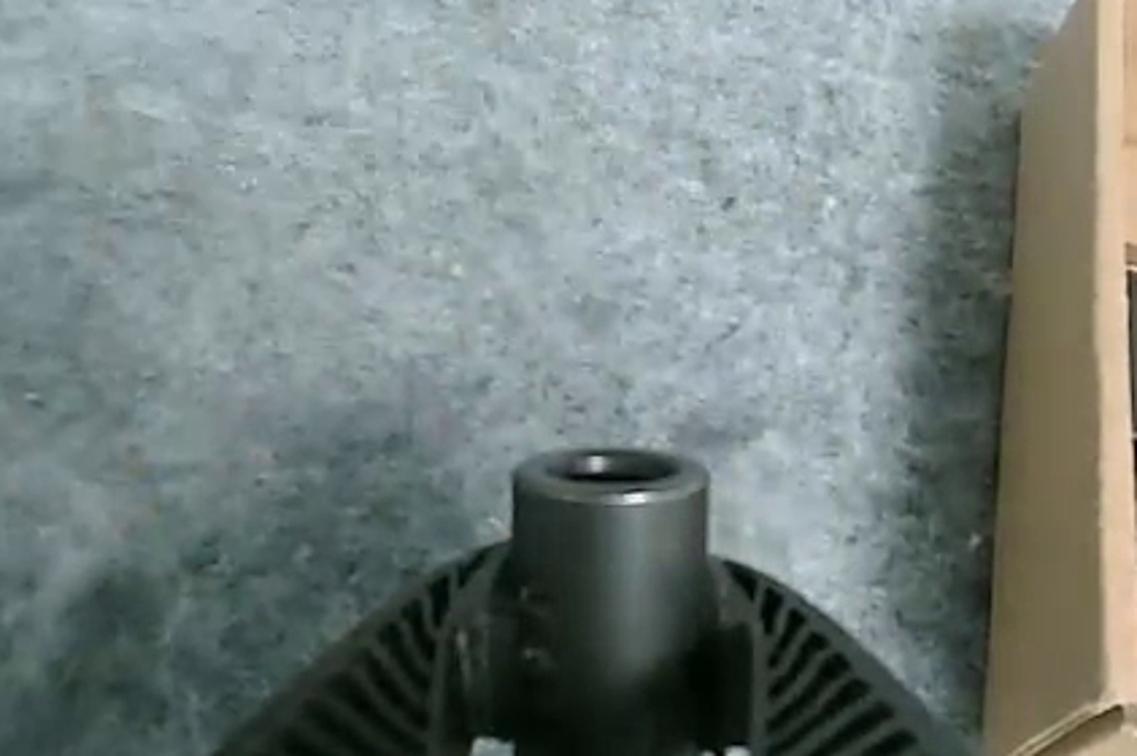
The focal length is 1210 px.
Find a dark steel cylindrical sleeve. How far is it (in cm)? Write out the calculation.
Position in the image: (606, 571)
Opposite edges: (519, 654), (692, 654)
Apparent span = 692 - 519 = 173 px
True span ≈ 1.6 cm
Depth = focal length × true span / apparent span = 1210 × 1.6 / 173 = 11.2 cm
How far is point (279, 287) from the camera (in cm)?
20.0
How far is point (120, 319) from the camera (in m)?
0.191
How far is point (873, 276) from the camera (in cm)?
23.0
